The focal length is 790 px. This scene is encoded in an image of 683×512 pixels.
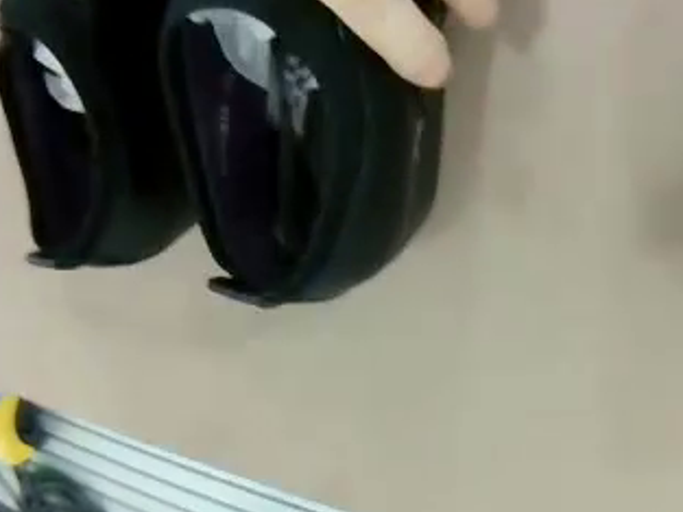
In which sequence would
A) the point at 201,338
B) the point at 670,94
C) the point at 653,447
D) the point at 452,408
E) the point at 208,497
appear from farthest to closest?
the point at 208,497 → the point at 201,338 → the point at 452,408 → the point at 653,447 → the point at 670,94

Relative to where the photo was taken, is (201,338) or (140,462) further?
(140,462)

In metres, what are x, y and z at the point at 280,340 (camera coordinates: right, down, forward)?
(-0.032, 0.044, 0.411)

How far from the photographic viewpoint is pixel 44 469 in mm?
865

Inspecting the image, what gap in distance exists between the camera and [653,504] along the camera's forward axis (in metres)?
0.337

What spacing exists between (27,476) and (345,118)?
0.779 m

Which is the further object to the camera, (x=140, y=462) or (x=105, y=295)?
(x=140, y=462)

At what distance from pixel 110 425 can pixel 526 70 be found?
1.224 ft

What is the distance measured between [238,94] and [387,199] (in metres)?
0.073

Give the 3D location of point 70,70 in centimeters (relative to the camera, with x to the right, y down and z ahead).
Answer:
(-10.2, -7.0, 28.2)

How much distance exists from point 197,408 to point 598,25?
31.8 cm

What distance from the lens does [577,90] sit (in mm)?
287

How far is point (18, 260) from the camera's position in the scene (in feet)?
1.646

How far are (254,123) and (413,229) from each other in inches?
3.06

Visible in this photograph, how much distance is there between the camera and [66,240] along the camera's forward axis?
12.65 inches

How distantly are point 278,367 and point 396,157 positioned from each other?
18.0 cm

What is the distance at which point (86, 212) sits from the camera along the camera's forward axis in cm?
32.4

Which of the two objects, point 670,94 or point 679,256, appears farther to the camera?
point 679,256

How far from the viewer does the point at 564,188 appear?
1.000 feet

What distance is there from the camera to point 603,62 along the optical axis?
0.278 m

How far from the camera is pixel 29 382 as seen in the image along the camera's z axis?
55.3 cm

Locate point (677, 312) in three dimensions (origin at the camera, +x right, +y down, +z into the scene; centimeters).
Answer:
(13.5, 2.2, 30.0)

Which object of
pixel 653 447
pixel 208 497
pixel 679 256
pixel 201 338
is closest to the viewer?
pixel 679 256
